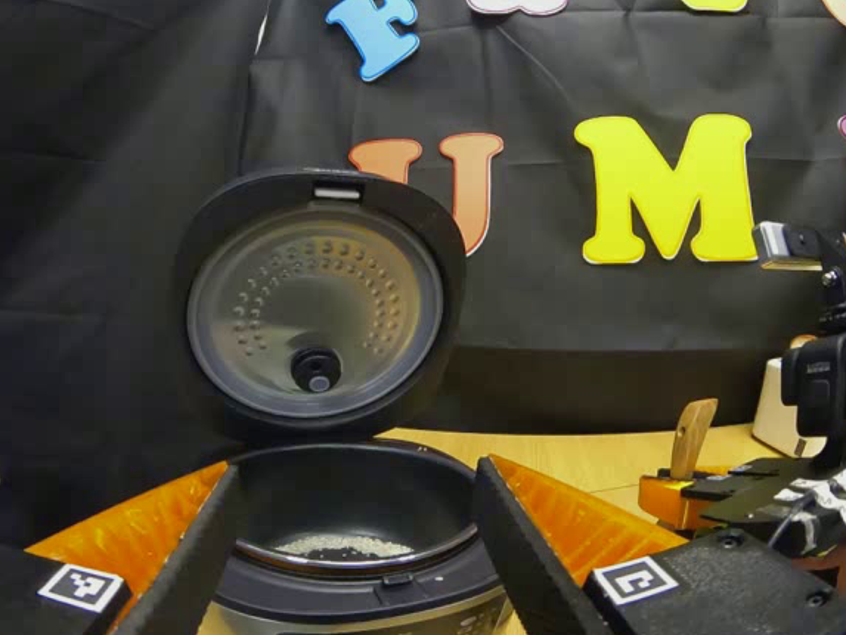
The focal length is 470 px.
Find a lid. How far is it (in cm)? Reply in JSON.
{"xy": [324, 248], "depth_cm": 31.2}
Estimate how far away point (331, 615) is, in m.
0.147
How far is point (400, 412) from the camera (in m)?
0.387
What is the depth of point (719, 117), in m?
0.573
